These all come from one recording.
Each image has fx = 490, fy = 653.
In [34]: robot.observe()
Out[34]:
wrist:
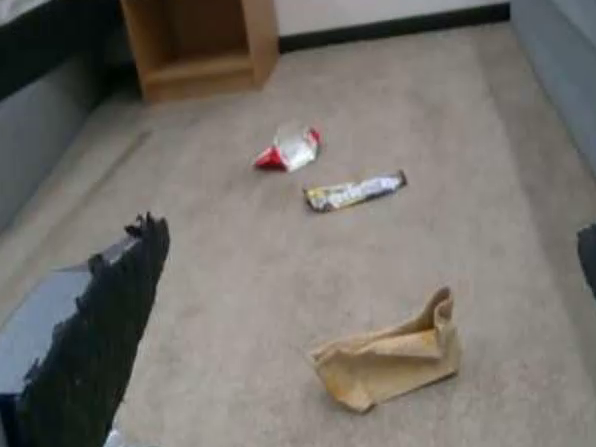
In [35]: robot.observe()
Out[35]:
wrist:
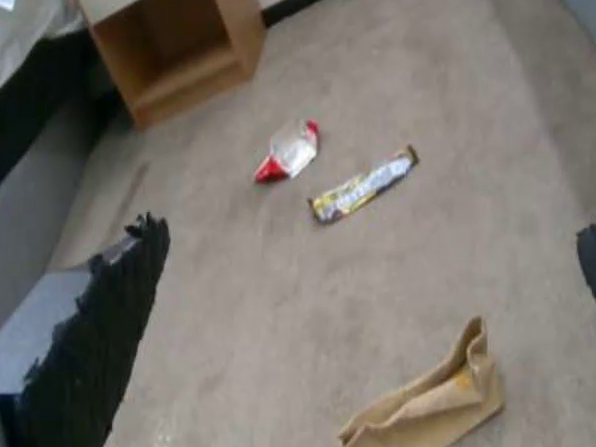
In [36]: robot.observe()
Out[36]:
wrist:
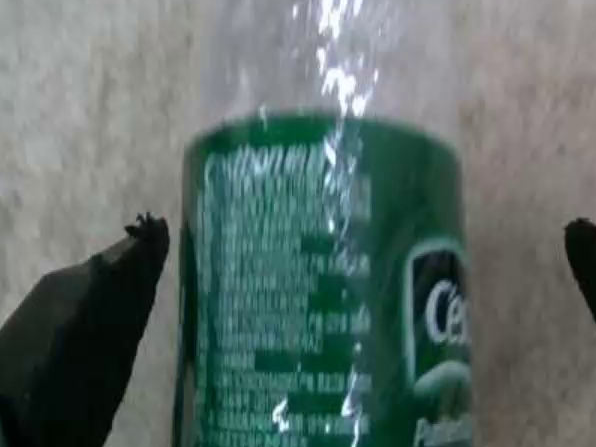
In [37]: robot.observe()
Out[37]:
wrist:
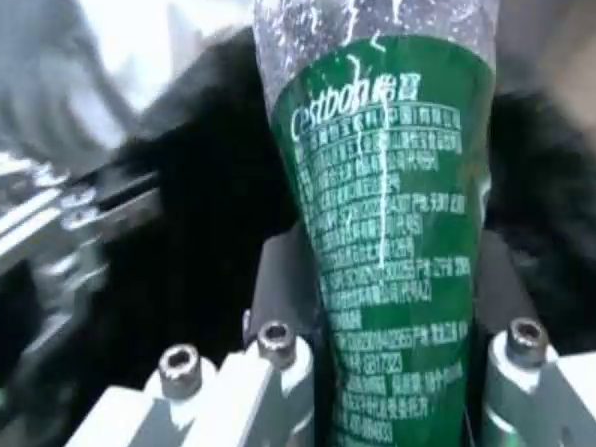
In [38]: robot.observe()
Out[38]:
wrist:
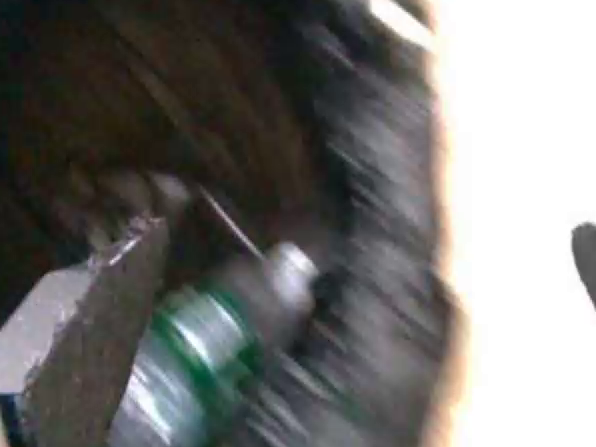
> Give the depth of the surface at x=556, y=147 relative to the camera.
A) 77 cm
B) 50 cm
B)
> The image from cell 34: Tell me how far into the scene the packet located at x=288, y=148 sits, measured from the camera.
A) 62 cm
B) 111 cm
B)
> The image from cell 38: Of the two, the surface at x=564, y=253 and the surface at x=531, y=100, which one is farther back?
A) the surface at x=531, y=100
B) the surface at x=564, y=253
A)
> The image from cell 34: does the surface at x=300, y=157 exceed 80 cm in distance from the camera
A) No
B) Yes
B)
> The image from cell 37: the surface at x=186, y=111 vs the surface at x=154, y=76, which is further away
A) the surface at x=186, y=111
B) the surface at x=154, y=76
B)
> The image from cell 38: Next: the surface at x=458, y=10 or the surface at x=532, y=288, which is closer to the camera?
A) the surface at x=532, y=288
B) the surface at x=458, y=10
A)
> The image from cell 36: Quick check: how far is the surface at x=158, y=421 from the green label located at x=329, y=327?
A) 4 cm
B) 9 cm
B)
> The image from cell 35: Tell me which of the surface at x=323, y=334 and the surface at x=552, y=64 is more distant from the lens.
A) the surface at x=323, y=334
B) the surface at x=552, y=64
B)
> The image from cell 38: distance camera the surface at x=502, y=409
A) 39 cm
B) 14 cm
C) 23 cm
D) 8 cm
A)
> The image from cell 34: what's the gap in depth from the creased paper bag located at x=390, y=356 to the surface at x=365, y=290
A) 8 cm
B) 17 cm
B)
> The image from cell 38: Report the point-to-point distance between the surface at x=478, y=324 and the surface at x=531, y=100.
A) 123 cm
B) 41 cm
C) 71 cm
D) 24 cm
D)
